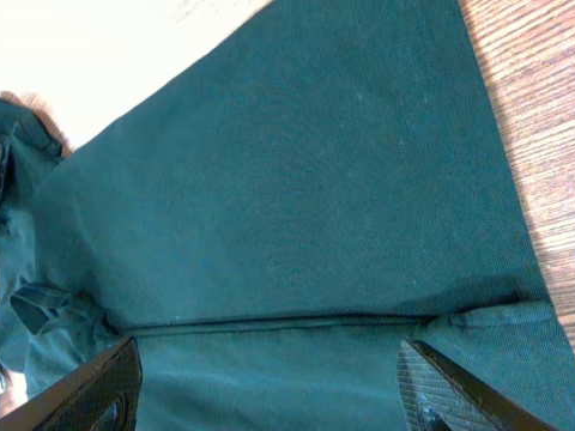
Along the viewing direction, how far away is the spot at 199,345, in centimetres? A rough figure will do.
33 cm.
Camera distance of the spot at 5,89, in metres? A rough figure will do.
0.42 m.
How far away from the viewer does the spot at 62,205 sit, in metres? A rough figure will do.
0.40 m.
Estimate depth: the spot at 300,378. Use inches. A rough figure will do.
11 in.
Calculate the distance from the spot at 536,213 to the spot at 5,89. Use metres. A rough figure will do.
0.52 m.
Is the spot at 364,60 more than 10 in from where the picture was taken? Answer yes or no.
No.
